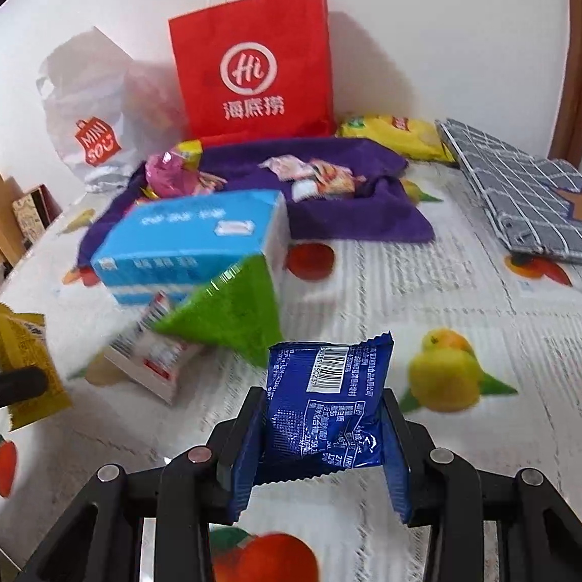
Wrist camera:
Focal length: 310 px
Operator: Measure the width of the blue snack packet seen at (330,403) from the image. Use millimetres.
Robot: 40 mm
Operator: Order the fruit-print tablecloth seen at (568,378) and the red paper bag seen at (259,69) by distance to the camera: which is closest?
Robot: the fruit-print tablecloth
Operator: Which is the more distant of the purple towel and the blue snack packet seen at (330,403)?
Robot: the purple towel
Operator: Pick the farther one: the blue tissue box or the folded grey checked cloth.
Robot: the folded grey checked cloth
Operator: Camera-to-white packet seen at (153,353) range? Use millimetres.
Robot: 181 mm
